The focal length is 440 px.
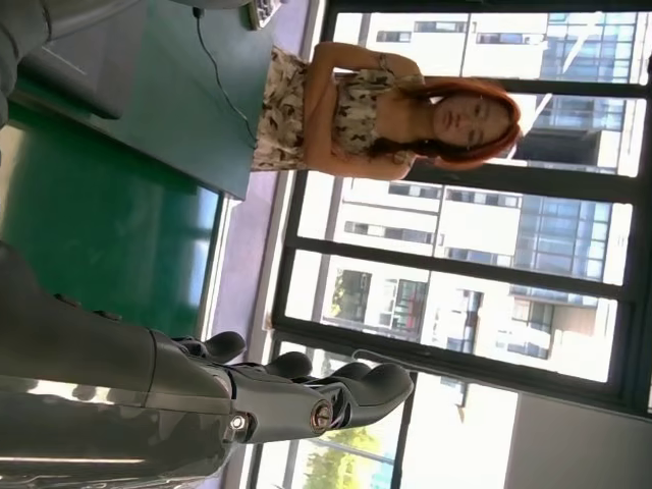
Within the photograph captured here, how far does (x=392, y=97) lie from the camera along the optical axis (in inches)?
44.03

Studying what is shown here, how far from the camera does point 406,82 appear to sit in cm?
111.9

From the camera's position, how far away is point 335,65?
112.4 cm

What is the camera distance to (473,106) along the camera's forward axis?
1053mm

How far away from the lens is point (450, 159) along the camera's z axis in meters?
1.117

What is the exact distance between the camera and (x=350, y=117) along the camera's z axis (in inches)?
44.88
